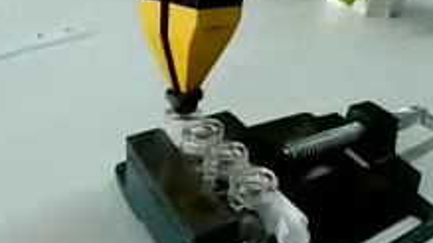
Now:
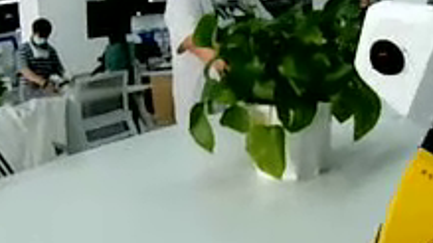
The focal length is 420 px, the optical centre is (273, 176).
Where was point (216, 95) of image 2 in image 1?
out of view
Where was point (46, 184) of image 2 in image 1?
out of view
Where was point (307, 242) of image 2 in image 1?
[369, 62]
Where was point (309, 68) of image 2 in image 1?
out of view
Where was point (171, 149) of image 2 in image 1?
out of view
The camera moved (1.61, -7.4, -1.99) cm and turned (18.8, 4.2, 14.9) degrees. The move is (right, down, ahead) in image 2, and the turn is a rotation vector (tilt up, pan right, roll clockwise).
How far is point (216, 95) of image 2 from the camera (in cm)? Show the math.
In image 1: out of view, so can't triangulate
Depth ~ 69.3 cm
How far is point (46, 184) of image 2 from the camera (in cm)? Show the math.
In image 1: out of view, so can't triangulate
Depth ~ 84.2 cm
